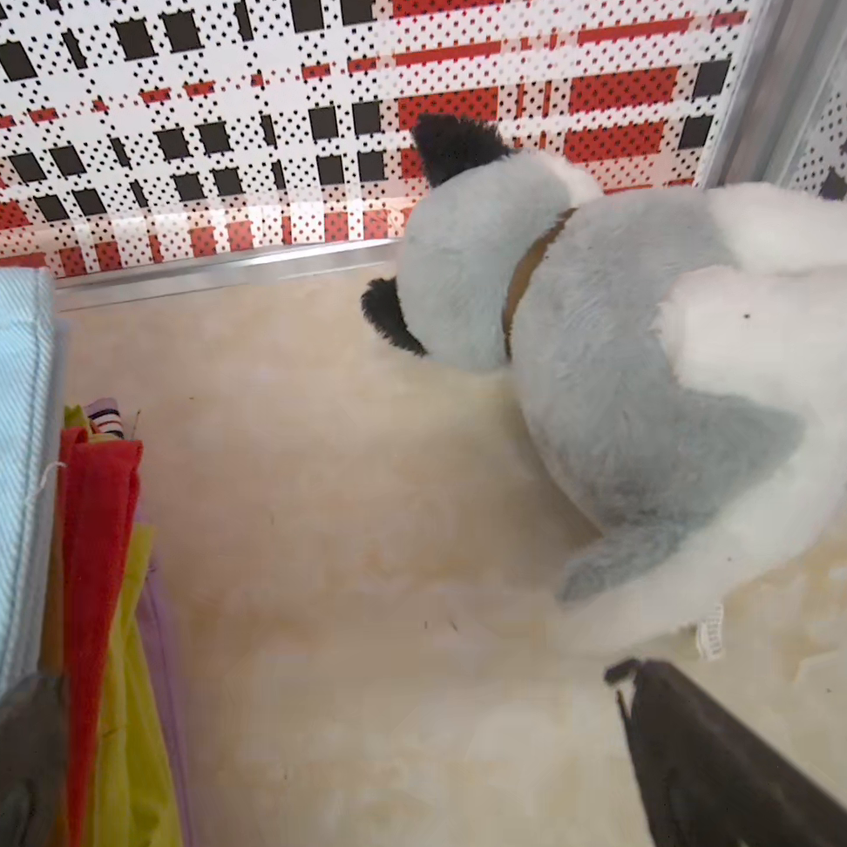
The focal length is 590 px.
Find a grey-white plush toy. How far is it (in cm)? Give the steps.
Location: (631, 376)
Opposite edges: (610, 653), (691, 189)
Size in pixels = sqrt((691 - 610)^2 + (653 - 189)^2) = 471 px
Physical size ≈ 17.0 cm
Depth = focal length * physical size / size in pixels = 590 * 17.0 / 471 = 21.3 cm
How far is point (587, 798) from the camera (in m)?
0.21
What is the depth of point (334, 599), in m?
0.27
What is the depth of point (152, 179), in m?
0.44
